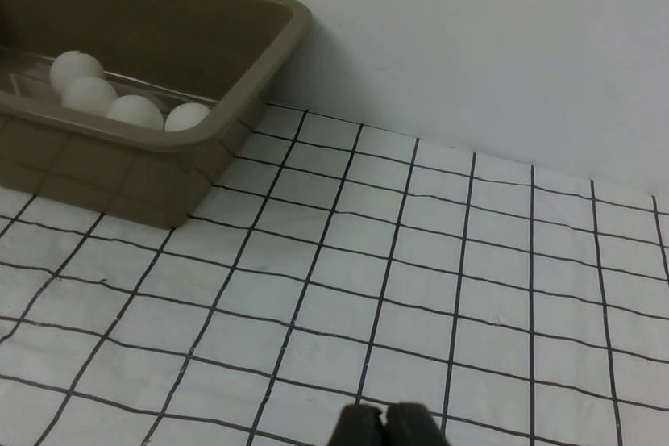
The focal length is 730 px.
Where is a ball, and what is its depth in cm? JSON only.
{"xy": [73, 65], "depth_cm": 54.7}
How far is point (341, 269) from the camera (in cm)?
47.4
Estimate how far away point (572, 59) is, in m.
0.533
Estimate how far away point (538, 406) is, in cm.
41.1
